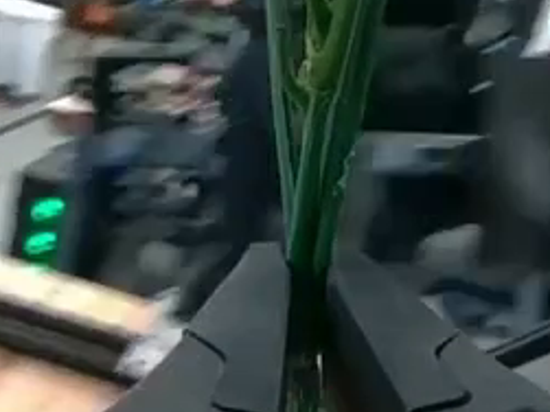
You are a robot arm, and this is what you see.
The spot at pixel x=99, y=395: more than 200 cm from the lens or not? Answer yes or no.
no
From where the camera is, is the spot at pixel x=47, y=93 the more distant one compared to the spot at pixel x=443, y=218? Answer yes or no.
yes
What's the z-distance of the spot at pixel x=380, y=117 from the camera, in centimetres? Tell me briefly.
Somewhere near 22.3 cm.
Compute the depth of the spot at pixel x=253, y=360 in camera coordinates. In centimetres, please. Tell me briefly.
That's 6.9 cm.
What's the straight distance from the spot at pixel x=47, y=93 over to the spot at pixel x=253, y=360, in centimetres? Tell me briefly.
Roughly 509.2 cm.
